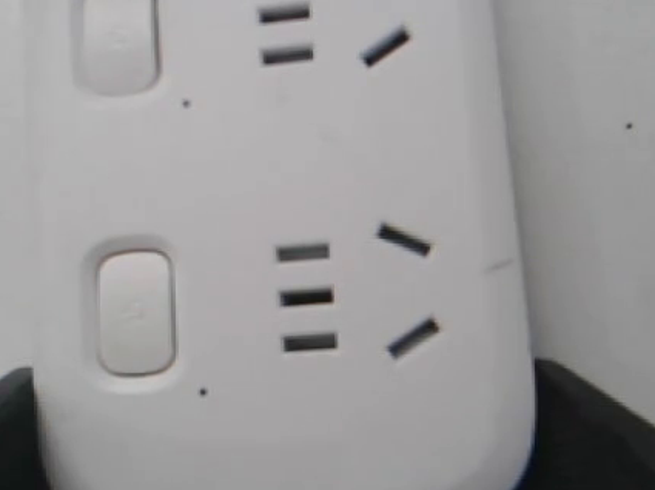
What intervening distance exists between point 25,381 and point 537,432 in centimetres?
7.5

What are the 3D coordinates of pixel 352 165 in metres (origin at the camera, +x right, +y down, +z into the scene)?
(0.003, -0.011, 0.104)

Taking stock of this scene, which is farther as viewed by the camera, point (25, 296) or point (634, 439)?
point (25, 296)

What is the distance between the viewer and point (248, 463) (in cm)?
9.9

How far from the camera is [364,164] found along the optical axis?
0.340 ft

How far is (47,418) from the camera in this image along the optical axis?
103 mm

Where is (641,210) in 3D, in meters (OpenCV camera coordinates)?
(0.053, -0.006, 0.133)

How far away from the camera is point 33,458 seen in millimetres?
113

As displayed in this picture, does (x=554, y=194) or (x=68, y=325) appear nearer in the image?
(x=68, y=325)

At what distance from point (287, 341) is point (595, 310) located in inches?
2.30

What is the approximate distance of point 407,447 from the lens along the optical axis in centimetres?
9.9

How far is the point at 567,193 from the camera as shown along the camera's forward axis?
13.4 cm

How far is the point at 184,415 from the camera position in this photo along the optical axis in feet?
0.329

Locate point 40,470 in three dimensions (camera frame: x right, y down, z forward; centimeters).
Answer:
(-4.5, 3.5, 11.6)

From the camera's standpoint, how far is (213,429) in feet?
0.328

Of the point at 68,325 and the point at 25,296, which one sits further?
the point at 25,296

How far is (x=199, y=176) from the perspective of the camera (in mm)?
105

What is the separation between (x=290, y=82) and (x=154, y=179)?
0.023 metres

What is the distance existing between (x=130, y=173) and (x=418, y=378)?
1.91 inches
